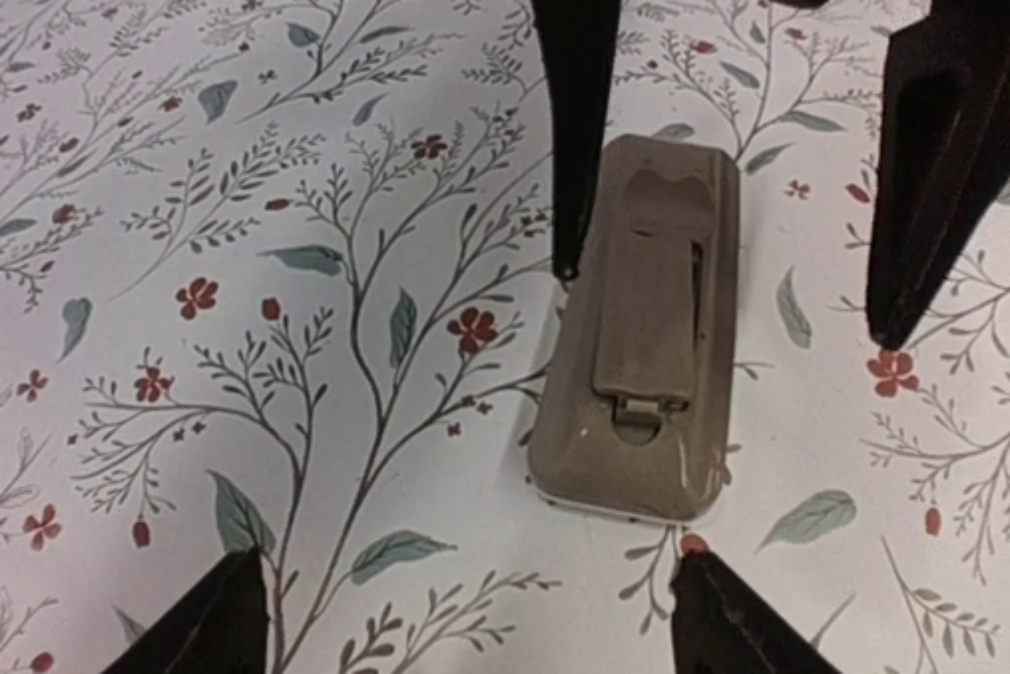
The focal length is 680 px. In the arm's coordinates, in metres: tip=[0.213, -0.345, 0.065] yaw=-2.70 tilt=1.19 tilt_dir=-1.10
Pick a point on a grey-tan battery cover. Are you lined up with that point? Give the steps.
Grey-tan battery cover: at (636, 403)
Going straight down, the gripper lands at: (487, 647)
Gap right in the image ~ 0.036 m
Gap up in the image ~ 0.051 m
Image right, in the arm's axes = (cos(yaw), sin(yaw)) = (cos(-2.70), sin(-2.70)) = (-0.904, -0.427)
Image up, in the arm's axes = (-sin(yaw), cos(yaw)) = (0.427, -0.904)
Move = gap right * image right + gap up * image up = 0.036 * (-0.904, -0.427) + 0.051 * (0.427, -0.904) = (-0.011, -0.061) m
Goal = tip + move = (0.213, -0.345) + (-0.011, -0.061) = (0.202, -0.406) m
Distance to move = sqrt((-0.011)**2 + (-0.061)**2) = 0.062 m
Lined up (within 0.02 m)? 0.062 >= 0.02, so no
